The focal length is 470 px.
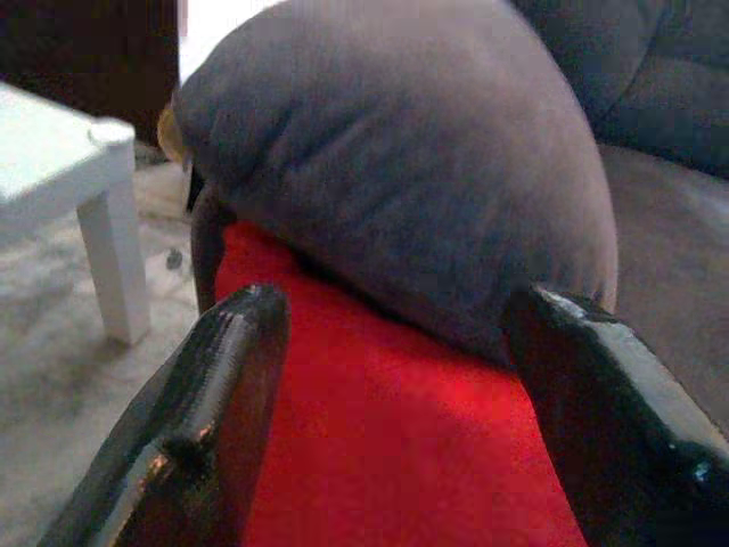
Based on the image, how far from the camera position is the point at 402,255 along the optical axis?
7.79 inches

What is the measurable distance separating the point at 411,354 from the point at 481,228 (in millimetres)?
64

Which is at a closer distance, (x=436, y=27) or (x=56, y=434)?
(x=436, y=27)

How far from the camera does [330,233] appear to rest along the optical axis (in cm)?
20.2

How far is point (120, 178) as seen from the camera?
53.9 cm

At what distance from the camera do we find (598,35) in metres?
0.598

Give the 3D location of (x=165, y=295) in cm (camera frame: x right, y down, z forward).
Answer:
(-37.0, 4.1, 83.2)

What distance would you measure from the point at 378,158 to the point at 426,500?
5.33 inches

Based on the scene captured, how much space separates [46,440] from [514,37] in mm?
710

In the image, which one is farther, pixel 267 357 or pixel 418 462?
pixel 418 462

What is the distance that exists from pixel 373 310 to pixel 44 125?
48.5cm

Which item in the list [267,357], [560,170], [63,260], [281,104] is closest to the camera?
[267,357]

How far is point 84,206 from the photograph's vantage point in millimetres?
542

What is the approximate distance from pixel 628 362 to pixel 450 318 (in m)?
0.141

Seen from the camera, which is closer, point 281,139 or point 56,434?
point 281,139

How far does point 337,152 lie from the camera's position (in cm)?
18.5

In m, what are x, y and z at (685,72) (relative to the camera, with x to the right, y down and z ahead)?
(0.406, -0.261, 0.603)

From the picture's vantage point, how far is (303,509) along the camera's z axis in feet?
0.630

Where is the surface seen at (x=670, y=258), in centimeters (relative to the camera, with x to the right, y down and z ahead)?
(24.7, -1.2, 38.4)

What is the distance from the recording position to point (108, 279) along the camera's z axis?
643mm

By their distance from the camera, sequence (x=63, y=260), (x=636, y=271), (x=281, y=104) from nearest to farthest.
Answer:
(x=281, y=104)
(x=636, y=271)
(x=63, y=260)

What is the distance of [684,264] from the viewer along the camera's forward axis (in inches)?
14.97

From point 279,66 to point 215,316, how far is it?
5.44 inches
